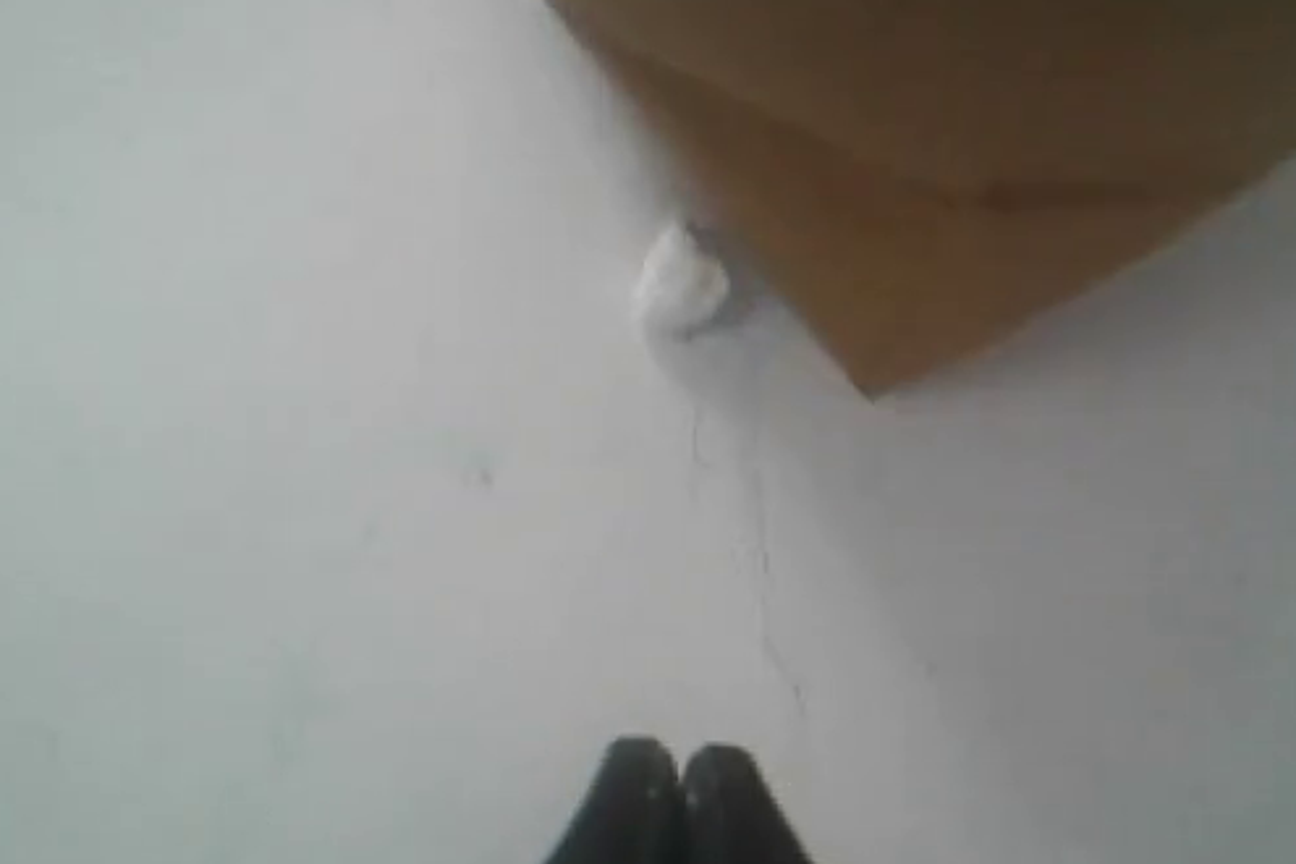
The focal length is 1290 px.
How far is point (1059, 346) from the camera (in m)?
0.305
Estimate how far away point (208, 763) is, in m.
0.279
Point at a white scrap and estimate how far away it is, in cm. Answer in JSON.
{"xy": [682, 281], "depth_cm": 29.0}
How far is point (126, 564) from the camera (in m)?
0.285
